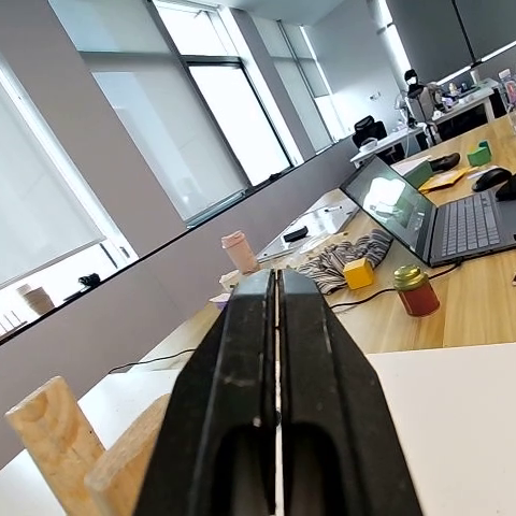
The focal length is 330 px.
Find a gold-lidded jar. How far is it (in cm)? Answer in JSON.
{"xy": [415, 291], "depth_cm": 51.9}
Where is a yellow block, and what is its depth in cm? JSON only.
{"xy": [358, 274], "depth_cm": 71.0}
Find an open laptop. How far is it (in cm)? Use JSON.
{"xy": [458, 220], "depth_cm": 74.6}
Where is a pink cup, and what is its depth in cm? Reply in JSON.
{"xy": [240, 251], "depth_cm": 117.0}
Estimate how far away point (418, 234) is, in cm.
72.3
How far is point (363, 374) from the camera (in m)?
0.062
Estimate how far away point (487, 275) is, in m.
0.539
